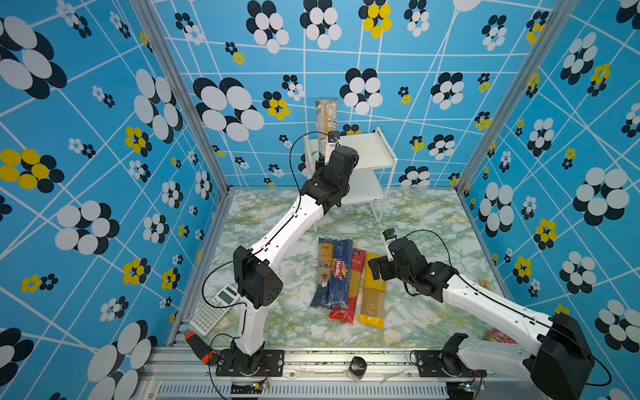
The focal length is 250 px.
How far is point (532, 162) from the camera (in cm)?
82.9
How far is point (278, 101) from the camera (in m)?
0.930
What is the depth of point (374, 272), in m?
0.745
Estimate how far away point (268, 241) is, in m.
0.512
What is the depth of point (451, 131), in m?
1.016
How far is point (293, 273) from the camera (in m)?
0.944
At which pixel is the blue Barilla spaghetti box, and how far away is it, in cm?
(342, 250), 95.1 cm
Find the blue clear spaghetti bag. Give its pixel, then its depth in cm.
(321, 298), 84.9 cm
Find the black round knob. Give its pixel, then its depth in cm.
(358, 366), 65.5 cm
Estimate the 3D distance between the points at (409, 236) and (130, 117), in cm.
103.6
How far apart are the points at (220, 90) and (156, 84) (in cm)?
19.6
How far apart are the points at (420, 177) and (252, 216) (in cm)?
83.5
